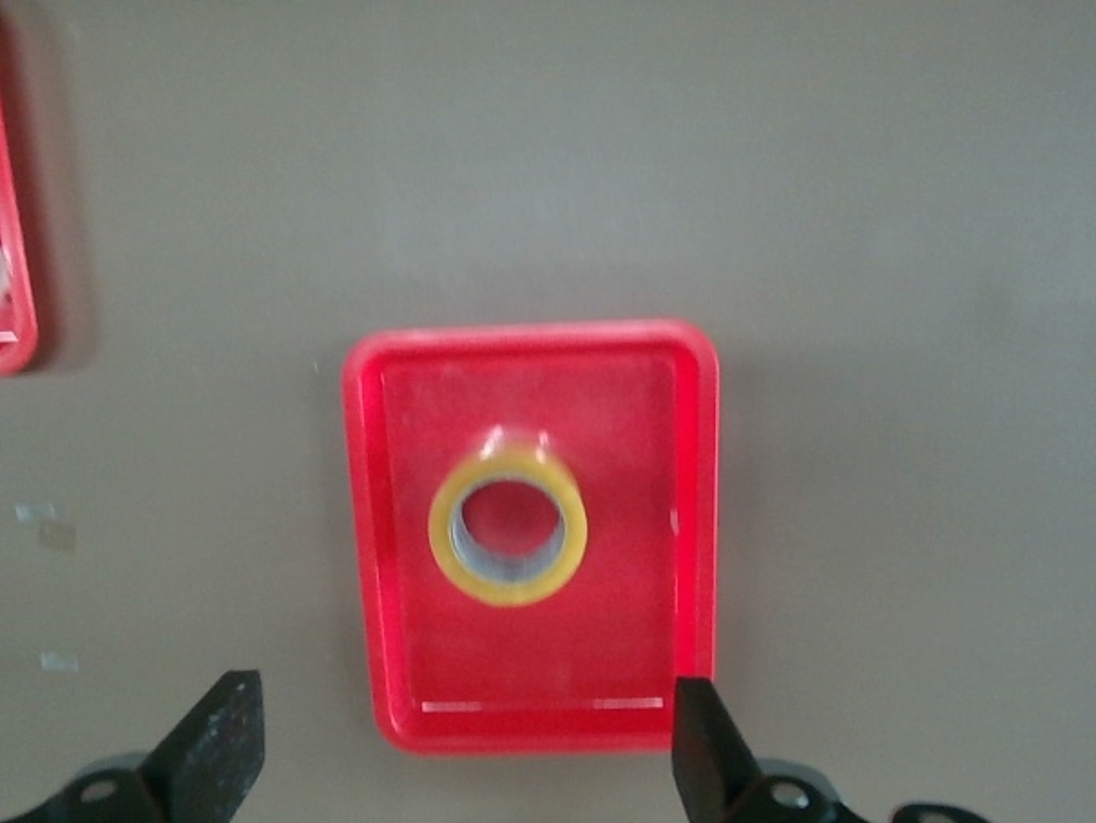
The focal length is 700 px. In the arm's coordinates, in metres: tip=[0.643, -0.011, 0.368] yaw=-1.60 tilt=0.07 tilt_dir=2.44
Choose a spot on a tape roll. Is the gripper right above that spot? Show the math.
Tape roll: pixel (499, 579)
Going straight down, the gripper lands at: (522, 433)
Offset right in the picture ~ -0.017 m
Offset up in the picture ~ -0.100 m
Picture right, in the arm's axes = (cos(yaw), sin(yaw)) = (cos(-1.60), sin(-1.60)) = (-0.029, -1.000)
Picture up, in the arm's axes = (-sin(yaw), cos(yaw)) = (1.000, -0.029)
Move = offset right * picture right + offset up * picture up = -0.017 * (-0.029, -1.000) + (-0.100) * (1.000, -0.029) = (-0.100, 0.020) m
New position = tip + move = (0.643, -0.011) + (-0.100, 0.020) = (0.543, 0.009) m
Distance to move = sqrt((-0.100)**2 + 0.020**2) = 0.102 m
Lined up (within 0.02 m)? 0.102 >= 0.02, so no
